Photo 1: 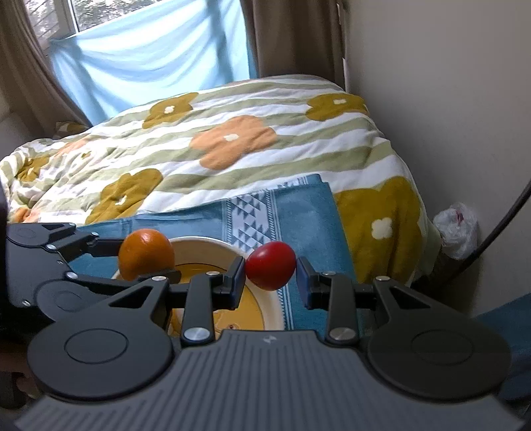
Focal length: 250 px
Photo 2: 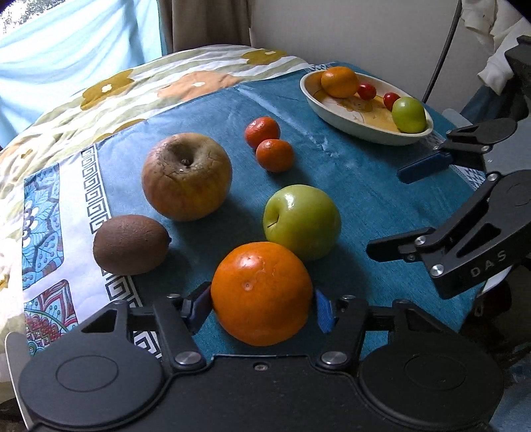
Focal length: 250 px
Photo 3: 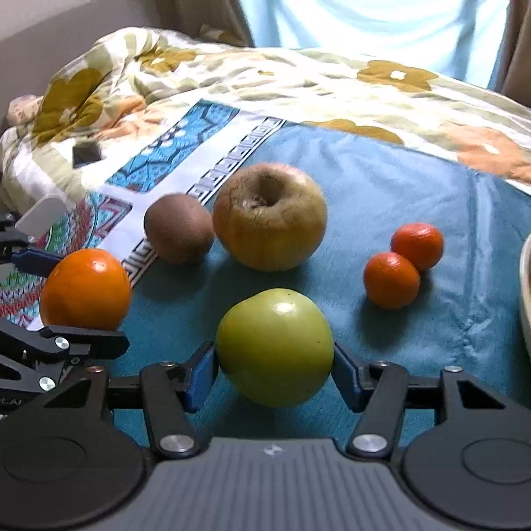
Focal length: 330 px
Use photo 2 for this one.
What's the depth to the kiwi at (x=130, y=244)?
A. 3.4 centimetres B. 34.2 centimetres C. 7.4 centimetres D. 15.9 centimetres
D
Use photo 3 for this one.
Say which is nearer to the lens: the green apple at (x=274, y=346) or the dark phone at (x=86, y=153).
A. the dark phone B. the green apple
B
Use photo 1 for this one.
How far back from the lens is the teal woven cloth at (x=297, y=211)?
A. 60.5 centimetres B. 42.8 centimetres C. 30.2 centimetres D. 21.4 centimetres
C
